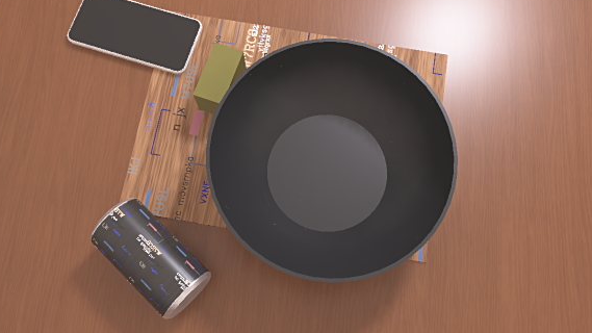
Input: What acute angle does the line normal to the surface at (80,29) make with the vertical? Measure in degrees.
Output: 0
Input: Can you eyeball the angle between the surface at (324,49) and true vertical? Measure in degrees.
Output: 13
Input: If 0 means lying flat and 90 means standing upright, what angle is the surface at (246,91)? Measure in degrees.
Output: 68
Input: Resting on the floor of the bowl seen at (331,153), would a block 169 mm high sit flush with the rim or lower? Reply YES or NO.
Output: NO
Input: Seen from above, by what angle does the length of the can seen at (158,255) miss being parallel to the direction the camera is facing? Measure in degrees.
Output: 49
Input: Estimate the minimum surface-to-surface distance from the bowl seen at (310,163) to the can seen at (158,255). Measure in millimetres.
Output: 54
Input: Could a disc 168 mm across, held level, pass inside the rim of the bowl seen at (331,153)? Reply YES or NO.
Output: YES
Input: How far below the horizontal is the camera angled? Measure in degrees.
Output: 76
